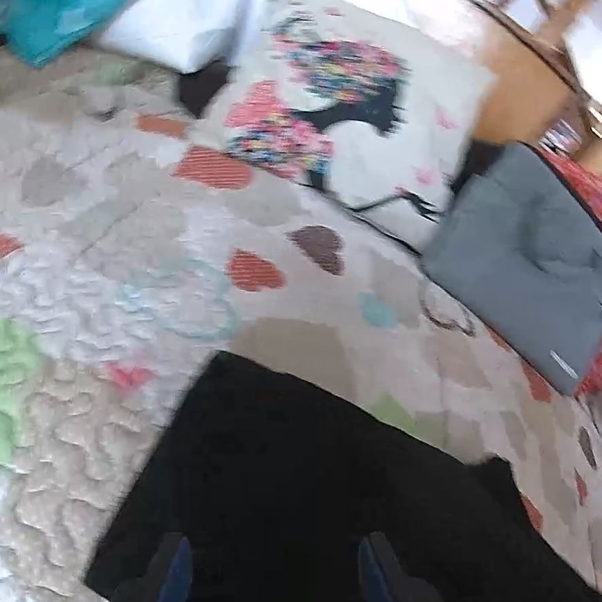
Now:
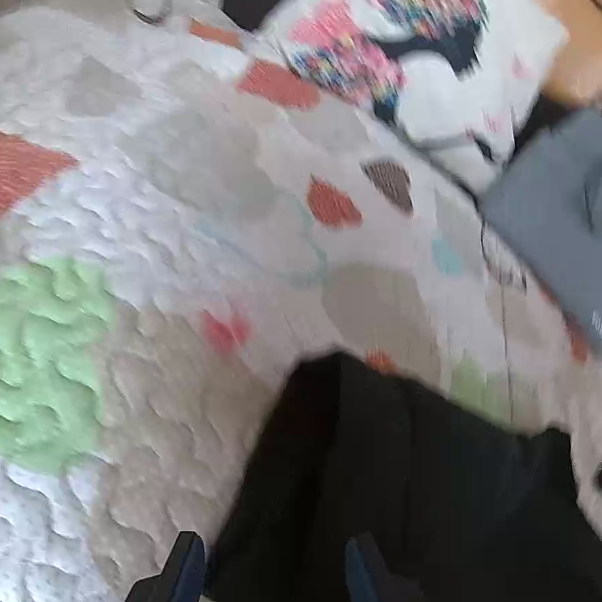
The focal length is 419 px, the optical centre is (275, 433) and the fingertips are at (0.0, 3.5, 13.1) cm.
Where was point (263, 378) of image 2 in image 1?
[158, 416]
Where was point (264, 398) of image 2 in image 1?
[156, 431]
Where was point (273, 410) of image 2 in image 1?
[161, 439]
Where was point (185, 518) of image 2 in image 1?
[75, 521]
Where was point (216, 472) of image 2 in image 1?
[104, 486]
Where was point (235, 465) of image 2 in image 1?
[121, 482]
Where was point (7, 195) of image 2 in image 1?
out of view
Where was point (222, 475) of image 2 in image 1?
[109, 489]
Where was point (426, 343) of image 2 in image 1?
[343, 387]
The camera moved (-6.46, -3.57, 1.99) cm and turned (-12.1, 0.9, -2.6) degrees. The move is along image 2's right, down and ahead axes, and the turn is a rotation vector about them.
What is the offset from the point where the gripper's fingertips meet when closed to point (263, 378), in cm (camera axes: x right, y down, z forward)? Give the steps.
Same point in image 1: (158, 416)
Lens distortion: small
Corrected for the turn = (158, 416) rotated by (12.1, -0.9, 2.6) degrees = (150, 319)
Disparity in x = 150 - 263 = -113 px
Pixels from centre = 150 - 275 = -125 px
Depth = (focal length × move right - pixels from centre × move ahead) / disparity = (419 × (-6.46) - (-125) × 1.99) / (-113) = (-2706.74 - (-248.75)) / (-113) = -2457.99 / (-113) = 21.8 cm
Right of the camera = (x - centre x) × depth / focal length = (263 - 275) × 21.8 / 419 = -0.6 cm
Down from the camera = (y - centre y) × depth / focal length = (378 - 433) × 21.8 / 419 = -2.9 cm
From the fingertips = (right, down, depth) - fingertips = (-0.6, -2.9, 21.8) - (0.0, 3.5, 13.1) = (-0.6, -6.4, 8.7) cm
Between the fingers? no
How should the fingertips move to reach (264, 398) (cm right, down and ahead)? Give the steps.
Same point in image 1: (156, 431)
Lens distortion: small
Corrected for the turn = (156, 431) rotated by (12.1, -0.9, 2.6) degrees = (148, 335)
Disparity in x = 148 - 264 = -116 px
Pixels from centre = 148 - 275 = -127 px
Depth = (focal length × move right - pixels from centre × move ahead) / disparity = (419 × (-6.46) - (-127) × 1.99) / (-116) = (-2706.74 - (-252.73)) / (-116) = -2454.01 / (-116) = 21.2 cm
Right of the camera = (x - centre x) × depth / focal length = (264 - 275) × 21.2 / 419 = -0.6 cm
Down from the camera = (y - centre y) × depth / focal length = (398 - 433) × 21.2 / 419 = -1.8 cm
From the fingertips = (right, down, depth) - fingertips = (-0.6, -1.8, 21.2) - (0.0, 3.5, 13.1) = (-0.6, -5.3, 8.1) cm
Between the fingers? no
